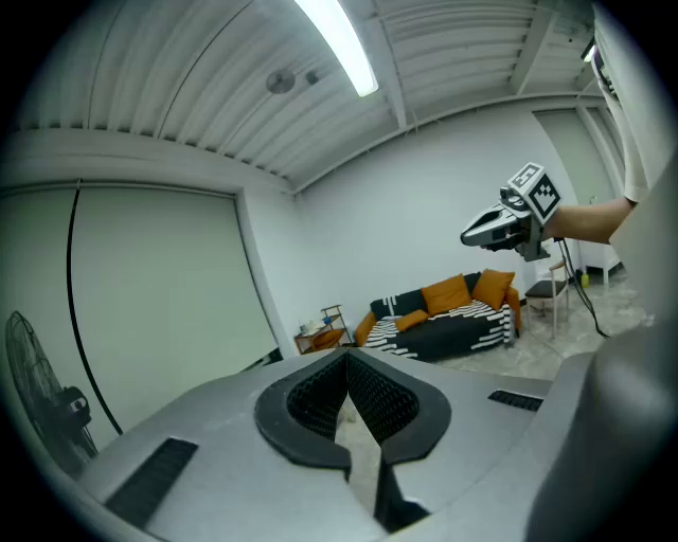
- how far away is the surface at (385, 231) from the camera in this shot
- approx. 207 cm
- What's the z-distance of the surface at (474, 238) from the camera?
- approx. 24 cm
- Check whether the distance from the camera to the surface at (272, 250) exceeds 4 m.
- no
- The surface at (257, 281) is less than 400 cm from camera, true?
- yes
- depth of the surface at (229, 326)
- approx. 130 cm
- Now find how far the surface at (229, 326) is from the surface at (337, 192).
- approx. 221 cm
